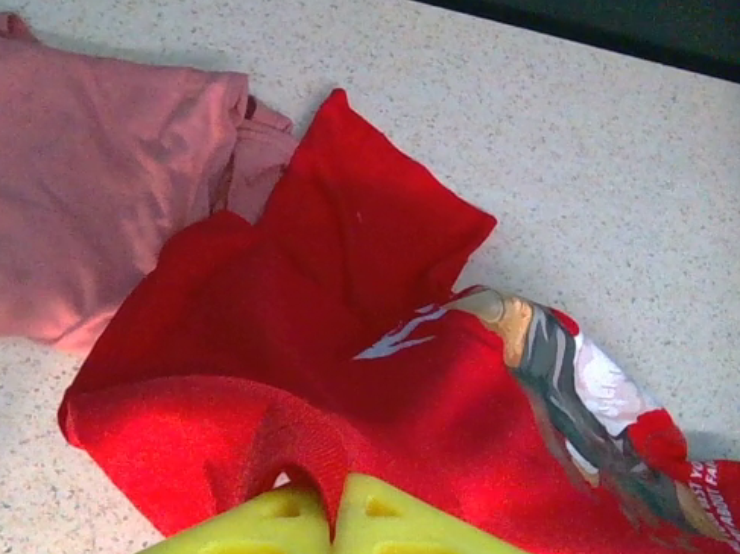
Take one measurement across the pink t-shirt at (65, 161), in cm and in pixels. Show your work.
True span ≈ 19.8 cm
Endpoints: (45, 341), (78, 53)
Apparent span = √((78 - 45)² + (341 - 53)²) = 290 px
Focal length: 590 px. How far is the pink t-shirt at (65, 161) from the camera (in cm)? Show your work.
Distance = focal length · true span / apparent span = 590 · 19.8 / 290 = 40.3 cm
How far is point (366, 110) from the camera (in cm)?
48.7
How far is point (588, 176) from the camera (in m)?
0.525
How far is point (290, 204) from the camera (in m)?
0.440
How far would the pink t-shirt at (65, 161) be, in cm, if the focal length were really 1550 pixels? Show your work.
Distance = focal length · true span / apparent span = 1550 · 19.8 / 290 = 105.8 cm
